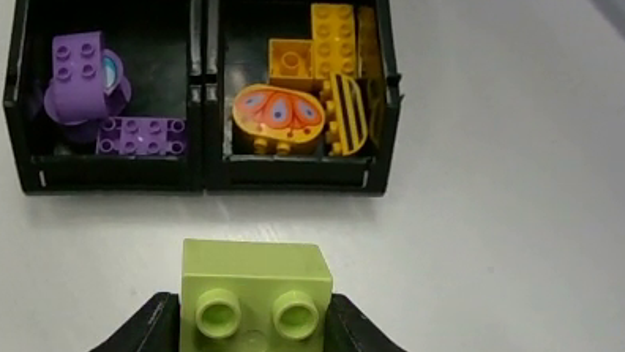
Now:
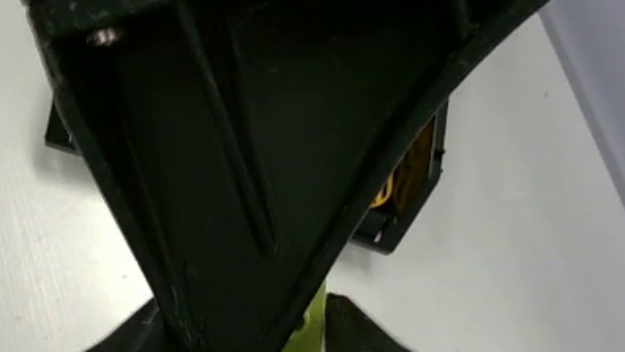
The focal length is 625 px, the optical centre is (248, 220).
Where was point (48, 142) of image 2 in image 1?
[27, 193]
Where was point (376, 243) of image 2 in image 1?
[366, 189]
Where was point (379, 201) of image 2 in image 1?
[357, 145]
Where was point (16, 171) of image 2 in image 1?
[12, 226]
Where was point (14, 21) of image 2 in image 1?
out of view
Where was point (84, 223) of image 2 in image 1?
[84, 254]
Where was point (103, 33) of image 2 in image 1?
moved
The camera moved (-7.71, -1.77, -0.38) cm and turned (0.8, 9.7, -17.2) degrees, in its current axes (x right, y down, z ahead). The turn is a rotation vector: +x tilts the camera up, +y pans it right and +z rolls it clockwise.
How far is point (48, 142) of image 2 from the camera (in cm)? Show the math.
Match in image 1: (27, 193)
Lens distortion: small
With the camera's turn undone = (27, 193) rotated by (-0.8, -9.7, 17.2) degrees = (-80, 114)
Disparity in x = -80 - 48 = -128 px
Pixels from centre = -80 - 248 = -328 px
Depth = (focal length * move right - pixels from centre * move ahead) / disparity = (625 * (-7.71) - (-328) * (-0.38)) / (-128) = (-4818.75 - 124.64) / (-128) = -4943.39 / (-128) = 38.6 cm
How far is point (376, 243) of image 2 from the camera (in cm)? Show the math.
Match in image 1: (366, 189)
Lens distortion: small
With the camera's turn undone = (366, 189) rotated by (-0.8, -9.7, 17.2) degrees = (263, 218)
Disparity in x = 263 - 376 = -113 px
Pixels from centre = 263 - 248 = 15 px
Depth = (focal length * move right - pixels from centre * move ahead) / disparity = (625 * (-7.71) - 15 * (-0.38)) / (-113) = (-4818.75 - (-5.7)) / (-113) = -4813.05 / (-113) = 42.6 cm
